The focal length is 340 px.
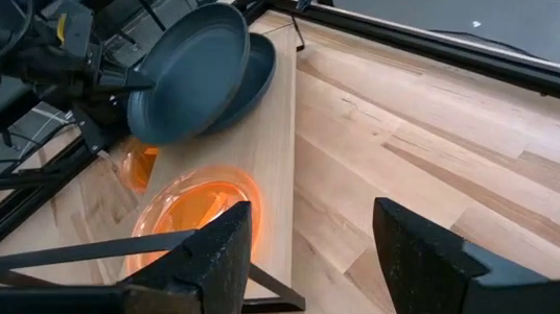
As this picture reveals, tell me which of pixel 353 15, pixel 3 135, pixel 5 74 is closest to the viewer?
pixel 5 74

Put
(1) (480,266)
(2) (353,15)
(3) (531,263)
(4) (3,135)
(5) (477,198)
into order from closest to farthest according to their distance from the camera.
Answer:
(1) (480,266) < (3) (531,263) < (5) (477,198) < (2) (353,15) < (4) (3,135)

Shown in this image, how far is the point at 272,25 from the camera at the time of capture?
0.628 meters

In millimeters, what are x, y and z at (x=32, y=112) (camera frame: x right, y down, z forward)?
(-610, -111, 833)

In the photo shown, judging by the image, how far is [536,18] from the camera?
62.76 inches

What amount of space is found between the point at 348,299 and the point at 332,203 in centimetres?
10.1

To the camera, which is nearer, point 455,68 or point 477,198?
point 477,198

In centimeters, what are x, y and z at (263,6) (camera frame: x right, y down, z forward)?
(-3.2, -29.7, 67.0)

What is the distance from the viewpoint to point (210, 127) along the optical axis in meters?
0.425

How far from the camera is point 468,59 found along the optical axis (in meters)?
0.398

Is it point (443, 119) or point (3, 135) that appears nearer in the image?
point (443, 119)

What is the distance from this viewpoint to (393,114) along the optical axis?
0.410 metres

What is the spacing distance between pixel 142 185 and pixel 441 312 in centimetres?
50.4

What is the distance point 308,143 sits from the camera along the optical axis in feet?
1.427

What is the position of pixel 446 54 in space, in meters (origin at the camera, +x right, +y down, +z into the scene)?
(0.206, -0.127, 0.418)

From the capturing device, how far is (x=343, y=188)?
1.242ft

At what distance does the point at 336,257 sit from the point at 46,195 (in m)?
0.529

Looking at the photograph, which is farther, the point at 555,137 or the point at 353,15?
the point at 353,15

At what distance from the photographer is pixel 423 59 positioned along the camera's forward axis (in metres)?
0.441

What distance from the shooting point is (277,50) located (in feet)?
1.646

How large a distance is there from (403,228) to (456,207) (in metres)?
0.275

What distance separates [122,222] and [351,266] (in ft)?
1.096

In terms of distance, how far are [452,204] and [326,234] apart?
0.412ft
